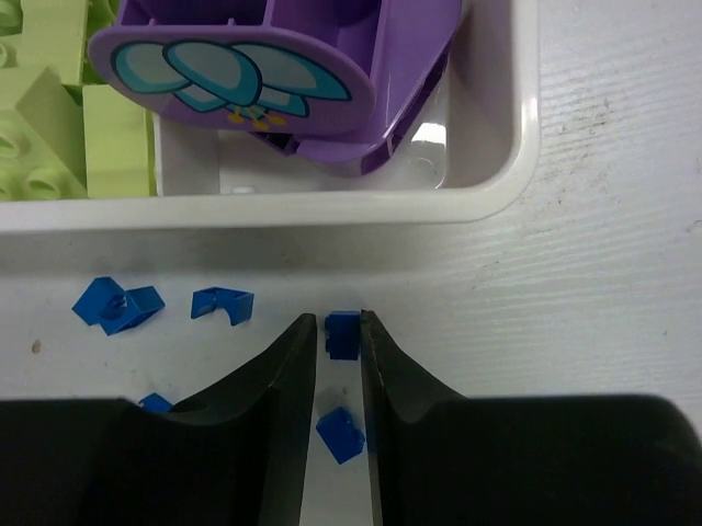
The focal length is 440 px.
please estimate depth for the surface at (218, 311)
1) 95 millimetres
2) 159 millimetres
2
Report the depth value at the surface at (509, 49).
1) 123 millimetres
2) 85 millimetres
2
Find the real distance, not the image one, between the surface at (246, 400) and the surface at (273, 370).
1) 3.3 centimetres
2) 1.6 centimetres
2
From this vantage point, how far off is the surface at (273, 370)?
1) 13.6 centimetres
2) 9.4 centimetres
2
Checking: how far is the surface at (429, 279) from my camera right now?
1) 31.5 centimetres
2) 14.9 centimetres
2
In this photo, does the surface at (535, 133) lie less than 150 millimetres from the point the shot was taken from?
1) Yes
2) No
1
